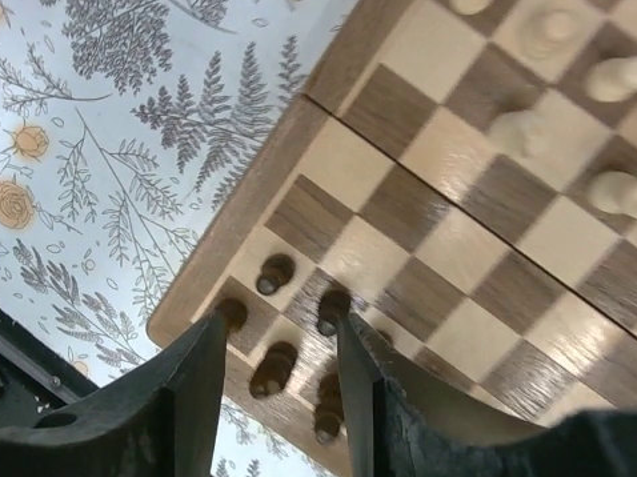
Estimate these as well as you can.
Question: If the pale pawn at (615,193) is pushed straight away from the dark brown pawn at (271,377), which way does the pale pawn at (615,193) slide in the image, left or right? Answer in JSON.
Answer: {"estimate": "right"}

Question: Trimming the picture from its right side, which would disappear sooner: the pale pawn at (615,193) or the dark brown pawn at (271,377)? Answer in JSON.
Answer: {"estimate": "the pale pawn"}

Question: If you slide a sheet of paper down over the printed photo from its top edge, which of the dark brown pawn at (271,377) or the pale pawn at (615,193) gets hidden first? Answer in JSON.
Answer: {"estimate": "the pale pawn"}

